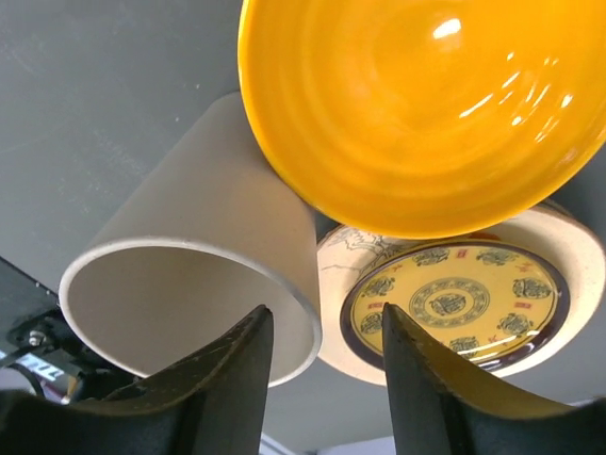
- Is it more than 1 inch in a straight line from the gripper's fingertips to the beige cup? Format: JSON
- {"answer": true}
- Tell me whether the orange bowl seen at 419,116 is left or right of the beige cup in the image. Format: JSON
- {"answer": "right"}
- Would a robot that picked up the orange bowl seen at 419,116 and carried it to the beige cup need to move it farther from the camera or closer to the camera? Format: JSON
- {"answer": "closer"}
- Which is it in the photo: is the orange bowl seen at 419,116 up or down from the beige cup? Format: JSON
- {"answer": "up"}
